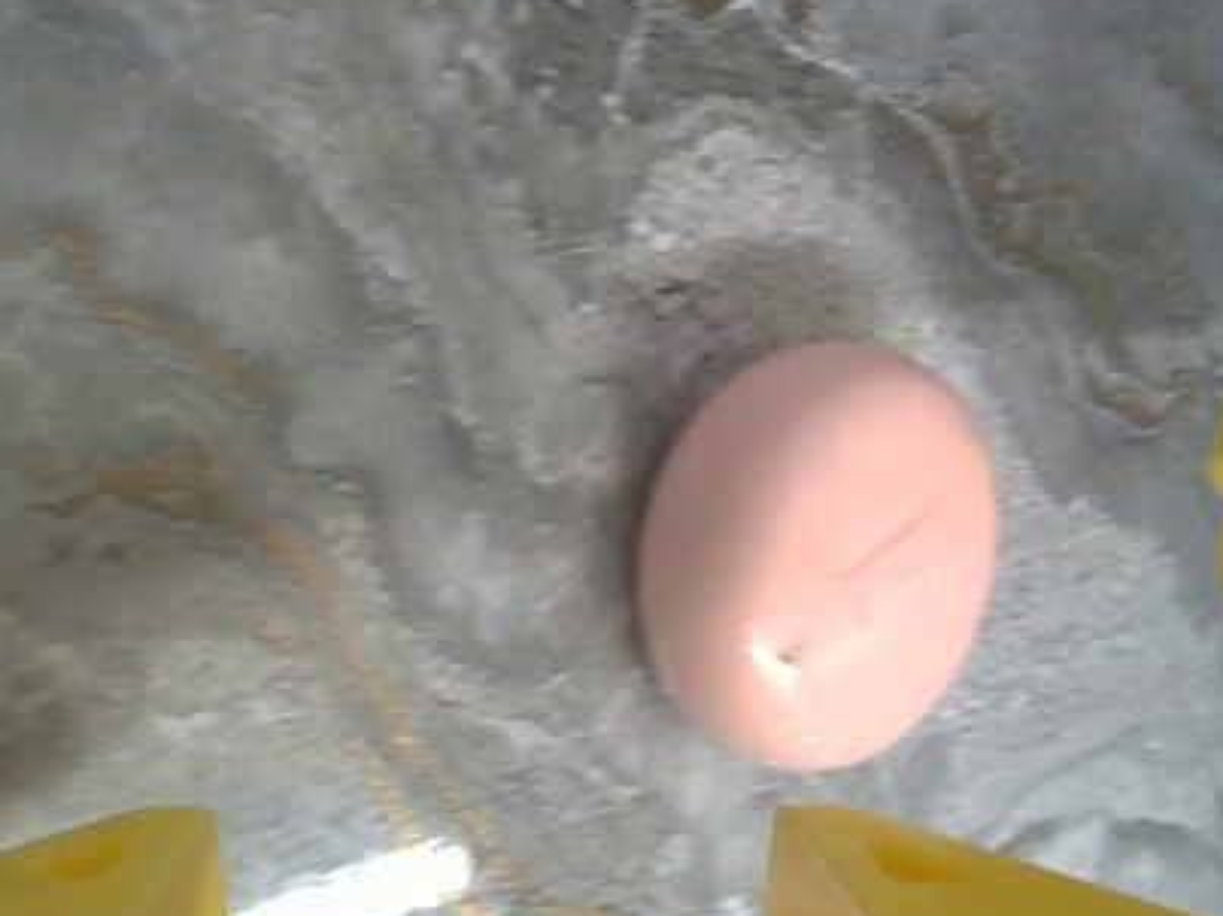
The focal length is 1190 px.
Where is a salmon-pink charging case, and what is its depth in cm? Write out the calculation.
Pixel: (820, 526)
Opposite edges: (750, 752), (885, 349)
Apparent size = sqrt((885 - 750)^2 + (752 - 349)^2) = 425 px
Actual size ≈ 4.8 cm
Distance = focal length * actual size / apparent size = 1190 * 4.8 / 425 = 13.4 cm
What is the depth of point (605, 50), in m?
0.129
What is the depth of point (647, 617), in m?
0.137
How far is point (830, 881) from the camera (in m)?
0.075
